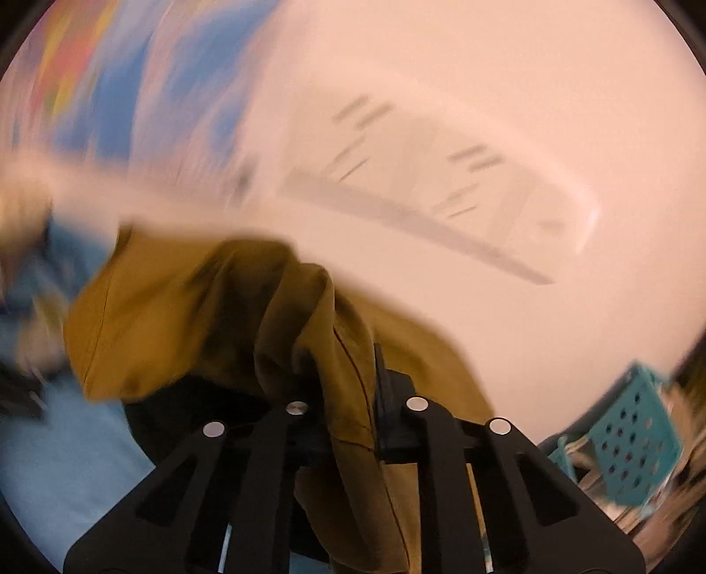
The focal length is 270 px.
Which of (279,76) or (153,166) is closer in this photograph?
(279,76)

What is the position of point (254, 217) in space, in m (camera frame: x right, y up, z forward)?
(-0.102, 0.073, 0.264)

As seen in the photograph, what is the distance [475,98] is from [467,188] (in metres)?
0.086

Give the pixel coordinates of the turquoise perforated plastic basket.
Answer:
[631, 446]

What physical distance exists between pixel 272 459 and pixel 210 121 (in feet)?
0.959

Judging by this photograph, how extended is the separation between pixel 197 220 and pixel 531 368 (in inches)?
18.87

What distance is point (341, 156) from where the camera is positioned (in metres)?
0.219

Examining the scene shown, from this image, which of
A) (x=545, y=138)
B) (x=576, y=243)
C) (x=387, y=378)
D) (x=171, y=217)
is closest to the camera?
(x=387, y=378)

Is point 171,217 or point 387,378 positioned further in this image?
point 171,217

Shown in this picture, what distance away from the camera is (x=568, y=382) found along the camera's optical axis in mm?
319

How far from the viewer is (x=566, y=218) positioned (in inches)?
8.30

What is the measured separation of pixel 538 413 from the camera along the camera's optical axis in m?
0.362

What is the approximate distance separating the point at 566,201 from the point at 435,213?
14.7 cm

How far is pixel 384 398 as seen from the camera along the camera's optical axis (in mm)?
84

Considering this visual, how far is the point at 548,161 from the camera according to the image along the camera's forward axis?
0.188 meters

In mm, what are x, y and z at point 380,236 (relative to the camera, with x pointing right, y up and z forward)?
(27, 49, 255)

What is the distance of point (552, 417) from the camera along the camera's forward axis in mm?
364

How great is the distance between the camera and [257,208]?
0.847 feet

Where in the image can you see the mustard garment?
(176, 318)
